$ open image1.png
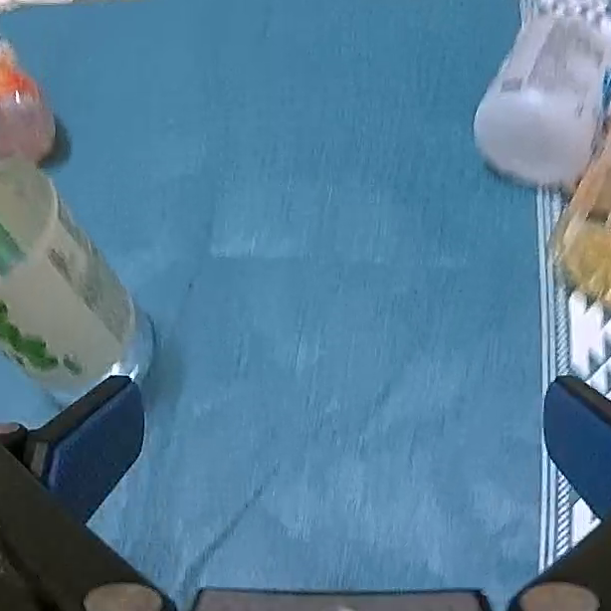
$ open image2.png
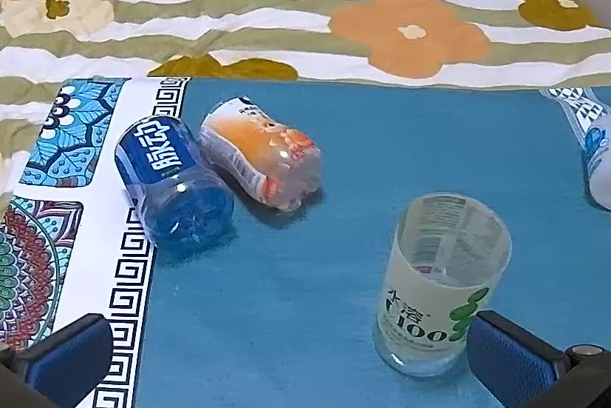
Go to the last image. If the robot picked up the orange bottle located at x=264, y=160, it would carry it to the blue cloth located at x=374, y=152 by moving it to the right in the frame.
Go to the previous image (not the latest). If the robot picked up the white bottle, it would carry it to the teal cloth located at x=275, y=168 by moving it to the left in the frame.
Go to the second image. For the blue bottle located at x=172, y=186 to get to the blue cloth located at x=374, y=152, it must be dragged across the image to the right.
